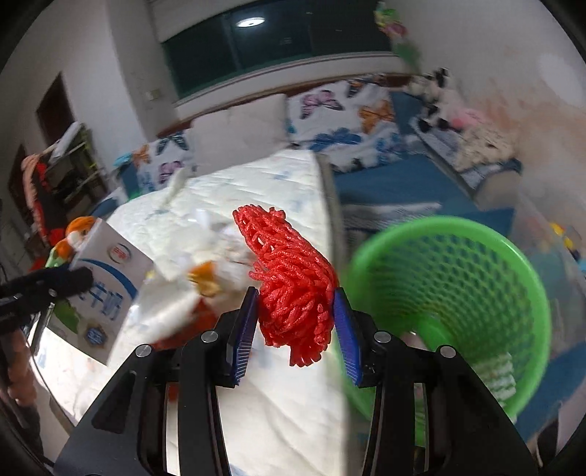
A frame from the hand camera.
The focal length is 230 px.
**How far off is the point at (428, 111) from whoever took this picture? Tell me briefly.**
90.7 centimeters, roughly.

**Say the depth of the point at (190, 329). Tell me briefly.**
Around 21.4 centimeters.

**The point at (202, 82) nearer to the lens than the point at (170, 226)? Return a boolean.**
false

**At what distance from the camera does the point at (405, 264) appear? Answer in a sentence.**
The point at (405, 264) sits about 29.0 centimeters away.

